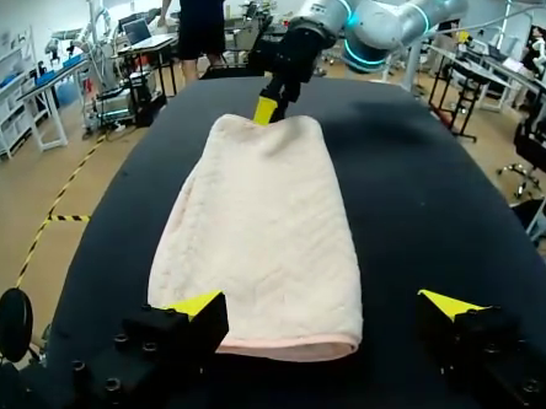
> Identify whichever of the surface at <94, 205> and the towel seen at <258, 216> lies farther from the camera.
surface at <94, 205>
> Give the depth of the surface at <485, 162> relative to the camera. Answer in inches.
65.7
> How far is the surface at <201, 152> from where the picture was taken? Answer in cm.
41.8
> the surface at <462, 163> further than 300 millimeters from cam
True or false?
true
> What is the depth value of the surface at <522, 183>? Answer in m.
1.472
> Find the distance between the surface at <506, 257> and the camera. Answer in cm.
24.5
